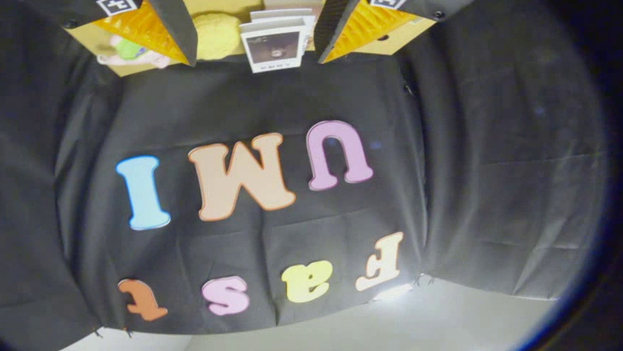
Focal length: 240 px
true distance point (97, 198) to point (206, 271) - 53.5 centimeters.
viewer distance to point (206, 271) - 79.7 centimeters.
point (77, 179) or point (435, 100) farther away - Point (435, 100).
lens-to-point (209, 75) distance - 76.1 centimeters.
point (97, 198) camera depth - 60.6 centimeters.
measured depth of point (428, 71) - 93.9 centimeters.
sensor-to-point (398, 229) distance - 113.9 centimeters.
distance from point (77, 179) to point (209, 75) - 71.7 centimeters.
